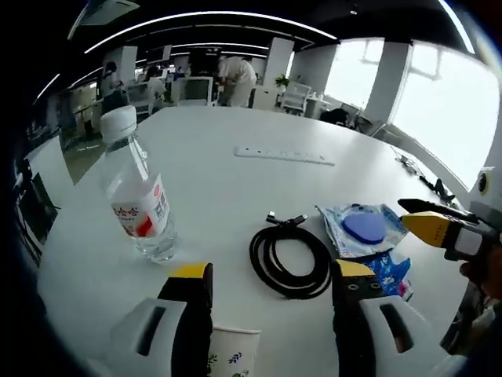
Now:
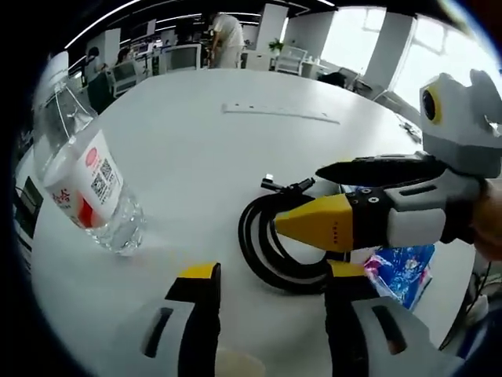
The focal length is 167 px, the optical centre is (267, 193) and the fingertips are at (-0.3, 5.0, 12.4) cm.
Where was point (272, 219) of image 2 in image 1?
[273, 244]
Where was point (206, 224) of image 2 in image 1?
[223, 246]
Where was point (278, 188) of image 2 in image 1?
[278, 222]
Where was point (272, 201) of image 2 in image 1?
[273, 231]
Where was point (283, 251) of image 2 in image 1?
[281, 267]
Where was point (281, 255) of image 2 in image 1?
[280, 270]
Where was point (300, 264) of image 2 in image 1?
[294, 276]
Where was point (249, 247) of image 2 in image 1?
[256, 263]
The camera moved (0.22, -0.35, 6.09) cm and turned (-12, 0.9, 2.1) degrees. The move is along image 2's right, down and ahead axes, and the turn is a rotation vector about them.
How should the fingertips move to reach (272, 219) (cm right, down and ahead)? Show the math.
Same point in image 1: (273, 244)
Lens distortion: too large to triangulate
Estimated depth ≈ 16.3 cm
Right of the camera = (x − centre x) × depth / focal length = (272 − 267) × 16.3 / 167 = 0.5 cm
Down from the camera = (y − centre y) × depth / focal length = (219 − 193) × 16.3 / 167 = 2.5 cm
From the fingertips = (right, down, depth) − fingertips = (0.5, 2.5, 16.3) − (-0.3, 5.0, 12.4) = (0.8, -2.5, 3.9) cm
Would the fingertips close on that exact spot? no
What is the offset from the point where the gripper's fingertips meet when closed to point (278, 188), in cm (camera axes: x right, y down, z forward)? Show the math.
Same point in image 1: (278, 222)
Lens distortion: small
With the camera's turn undone = (278, 222) rotated by (12, -0.9, -2.1) degrees = (276, 186)
Shift in x = 276 − 278 = -2 px, too small to triangulate
Estimated depth ≈ 18.1 cm
Right of the camera = (x − centre x) × depth / focal length = (278 − 267) × 18.1 / 167 = 1.2 cm
Down from the camera = (y − centre y) × depth / focal length = (188 − 193) × 18.1 / 167 = -0.5 cm
From the fingertips = (right, down, depth) − fingertips = (1.2, -0.5, 18.1) − (-0.3, 5.0, 12.4) = (1.5, -5.5, 5.7) cm
Would the fingertips close on that exact spot? no
